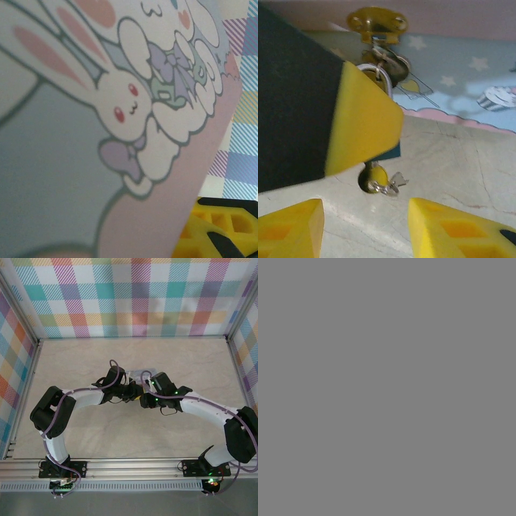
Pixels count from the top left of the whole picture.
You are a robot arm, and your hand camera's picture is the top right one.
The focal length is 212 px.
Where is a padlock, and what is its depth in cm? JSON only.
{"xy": [391, 153], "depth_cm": 9.0}
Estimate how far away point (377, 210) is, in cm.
18.2
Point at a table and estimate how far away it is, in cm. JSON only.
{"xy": [471, 161], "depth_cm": 15.9}
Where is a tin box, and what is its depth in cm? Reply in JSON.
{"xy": [471, 70], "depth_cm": 8.3}
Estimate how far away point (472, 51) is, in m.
0.075
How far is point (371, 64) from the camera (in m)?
0.088
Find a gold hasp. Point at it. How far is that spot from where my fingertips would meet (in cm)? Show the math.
Where the fingertips would meet: at (364, 209), depth ≈ 9.3 cm
Gold hasp: at (377, 22), depth ≈ 7.5 cm
Ahead = object depth − fingertip depth = 7.5 − 9.3 = -1.8 cm
Right of the fingertips ≈ 0.4 cm
Down from the fingertips ≈ -7.3 cm
Distance = √(ahead² + right² + down²) = √((-1.8)² + 0.4² + (-7.3)²) = 7.5 cm
